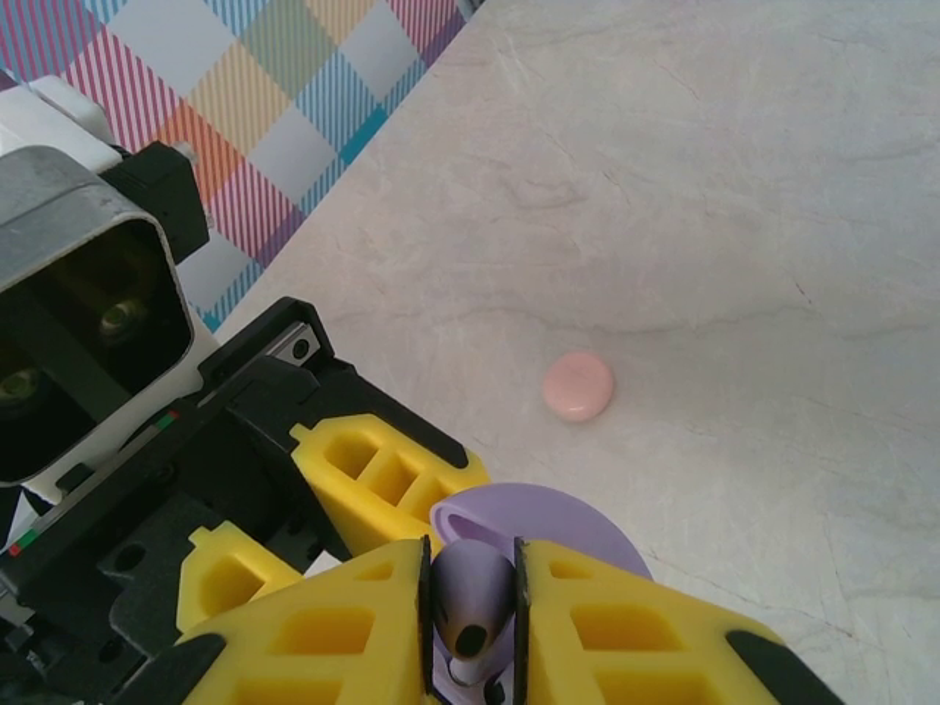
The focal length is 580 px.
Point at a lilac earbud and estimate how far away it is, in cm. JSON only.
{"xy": [472, 576], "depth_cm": 8.1}
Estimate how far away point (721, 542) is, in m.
0.323
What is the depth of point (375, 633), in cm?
6.3
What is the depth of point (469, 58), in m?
0.680
